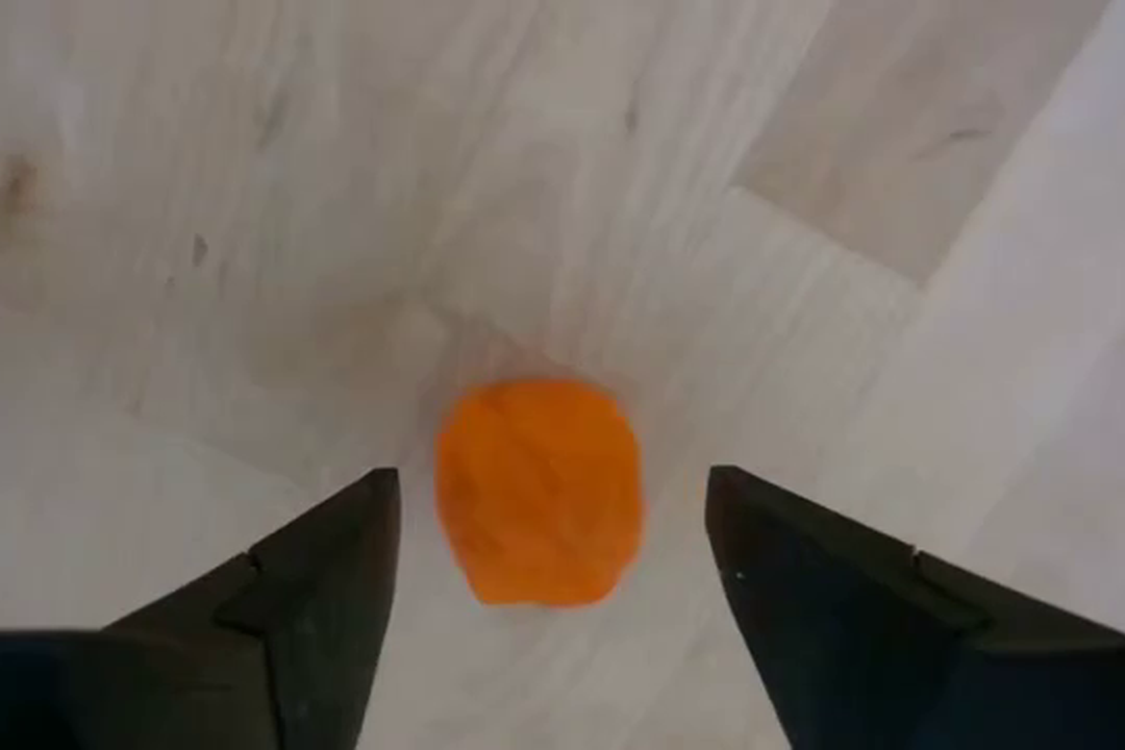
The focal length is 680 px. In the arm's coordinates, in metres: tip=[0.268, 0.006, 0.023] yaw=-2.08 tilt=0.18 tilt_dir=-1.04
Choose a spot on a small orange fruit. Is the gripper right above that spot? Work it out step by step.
Small orange fruit: at (538, 490)
Where the gripper would land: (546, 486)
Error right in the picture ~ -0.001 m
Error up in the picture ~ 0.000 m
Picture right, in the arm's axes = (cos(yaw), sin(yaw)) = (cos(-2.08), sin(-2.08)) = (-0.487, -0.873)
Picture up, in the arm's axes = (-sin(yaw), cos(yaw)) = (0.873, -0.487)
Move = error right * picture right + error up * picture up = -0.001 * (-0.487, -0.873) + 0.000 * (0.873, -0.487) = (0.000, 0.001) m
Target = tip + move = (0.268, 0.006) + (0.000, 0.001) = (0.268, 0.007) m
Distance to move = sqrt(0.000**2 + 0.001**2) = 0.001 m
Lined up (within 0.02 m)? 0.001 < 0.02, so yes
